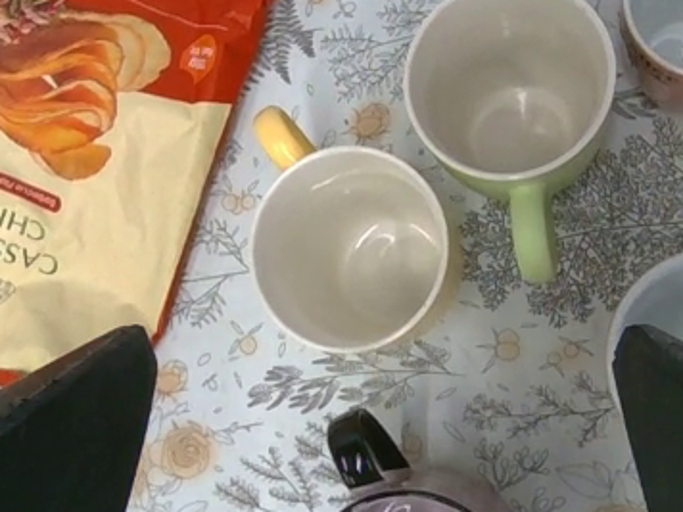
Q1. Which of these two is further from the camera: the spot at pixel (142, 411), the spot at pixel (259, 413)?
A1. spot at pixel (259, 413)

Q2. Which of the spot at pixel (20, 478) and the spot at pixel (56, 190) is at the front, depth-wise?
A2. spot at pixel (20, 478)

Q3. Measure the spot at pixel (20, 478) to the spot at pixel (91, 69), straight line. [cm]
A3. 37.9

